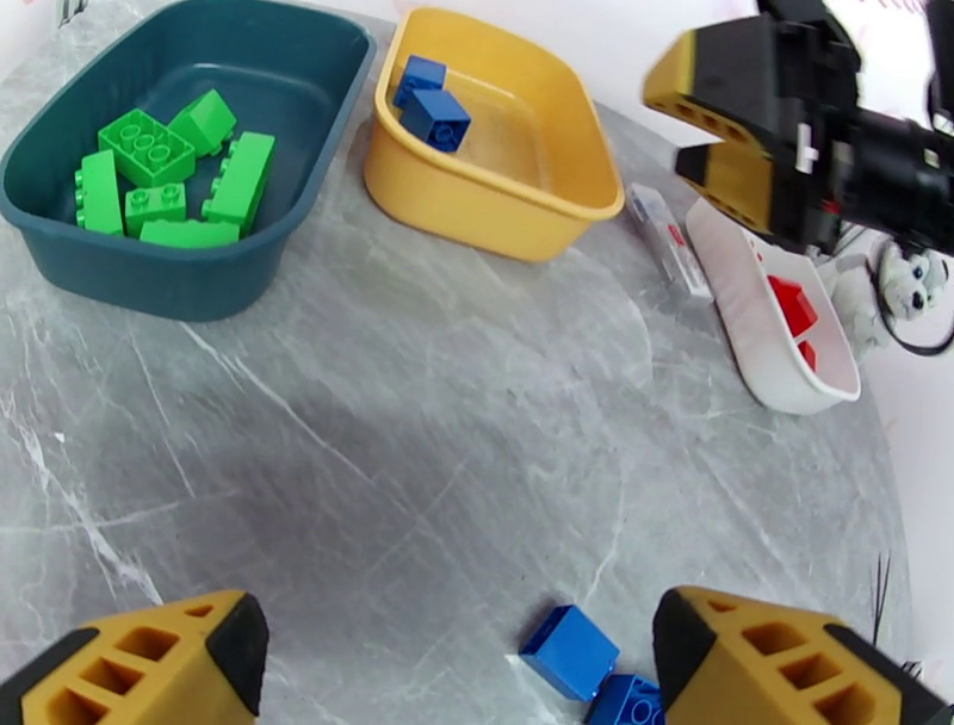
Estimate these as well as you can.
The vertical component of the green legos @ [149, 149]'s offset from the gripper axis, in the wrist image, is 96 mm up.
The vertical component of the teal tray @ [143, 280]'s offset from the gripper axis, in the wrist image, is 41 mm up.
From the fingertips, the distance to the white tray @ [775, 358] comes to 343 mm.
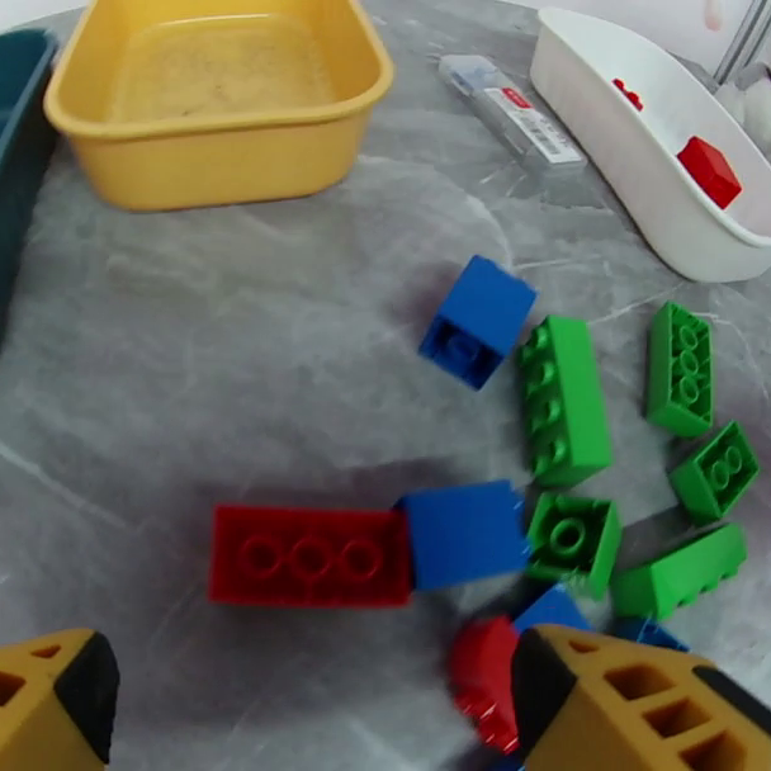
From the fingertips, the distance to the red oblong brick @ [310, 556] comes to 77 mm.
